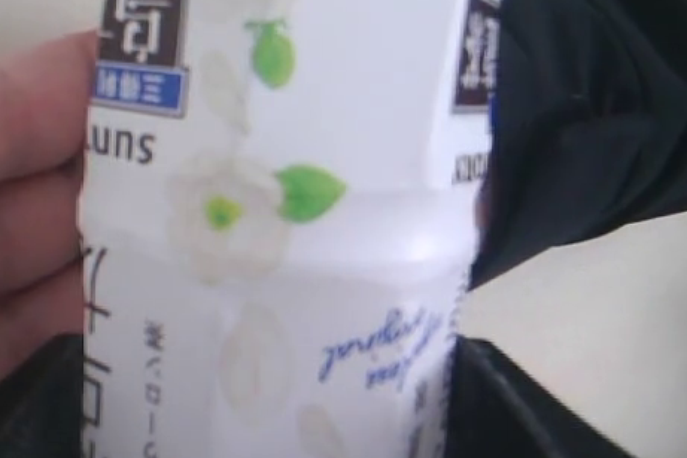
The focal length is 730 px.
What translation, sideways and vertical only, points the jaws at the bottle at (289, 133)? right by 0.0 centimetres, up by 4.9 centimetres
